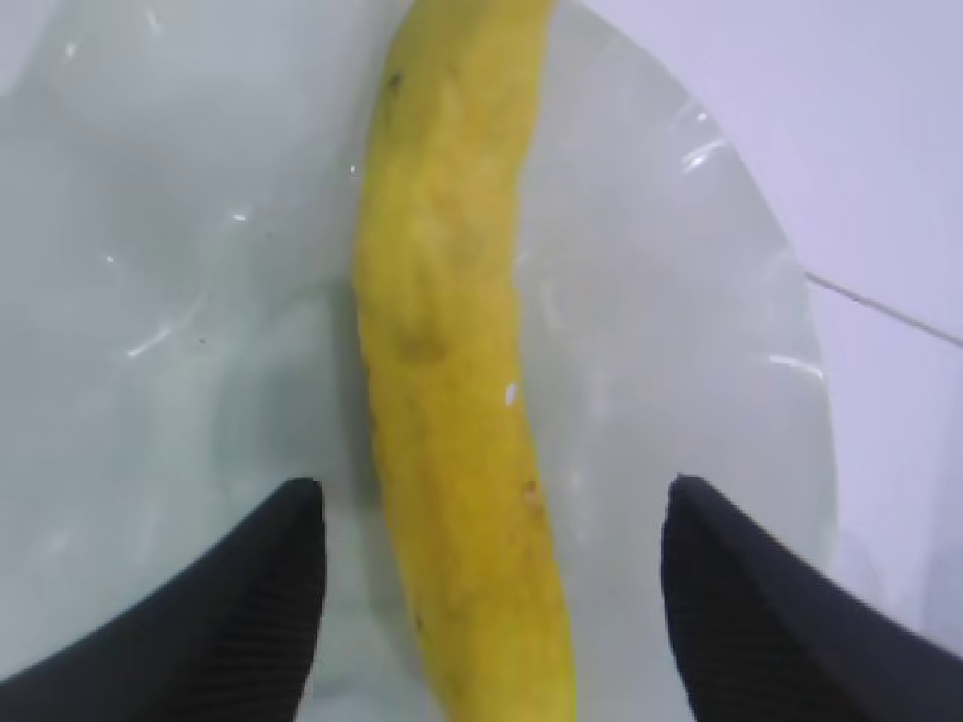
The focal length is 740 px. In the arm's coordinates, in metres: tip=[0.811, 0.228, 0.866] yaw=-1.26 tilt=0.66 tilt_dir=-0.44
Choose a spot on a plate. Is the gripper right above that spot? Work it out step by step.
Plate: pixel (182, 139)
Going straight down, the gripper lands at: (335, 483)
Gap right in the image ≈ -0.041 m
Gap up in the image ≈ 0.087 m
Image right, in the arm's axes = (cos(yaw), sin(yaw)) = (cos(-1.26), sin(-1.26)) = (0.306, -0.952)
Image up, in the arm's axes = (-sin(yaw), cos(yaw)) = (0.952, 0.306)
Move = gap right × image right + gap up × image up = -0.041 × (0.306, -0.952) + 0.087 × (0.952, 0.306) = (0.070, 0.066) m
Target = tip + move = (0.811, 0.228) + (0.070, 0.066) = (0.881, 0.294) m
Distance to move = √(0.070² + 0.066²) = 0.096 m
Lined up (within 0.02 m)? 0.096 ≥ 0.02, so no
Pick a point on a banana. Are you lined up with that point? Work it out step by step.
Banana: pixel (453, 124)
Going straight down, the gripper lands at: (335, 483)
Gap right in the image ≈ 0.013 m
Gap up in the image ≈ 0.087 m
Image right, in the arm's axes = (cos(yaw), sin(yaw)) = (cos(-1.26), sin(-1.26)) = (0.306, -0.952)
Image up, in the arm's axes = (-sin(yaw), cos(yaw)) = (0.952, 0.306)
Move = gap right × image right + gap up × image up = 0.013 × (0.306, -0.952) + 0.087 × (0.952, 0.306) = (0.087, 0.014) m
Target = tip + move = (0.811, 0.228) + (0.087, 0.014) = (0.898, 0.242) m
Distance to move = √(0.087² + 0.014²) = 0.088 m
Lined up (within 0.02 m)? 0.088 ≥ 0.02, so no
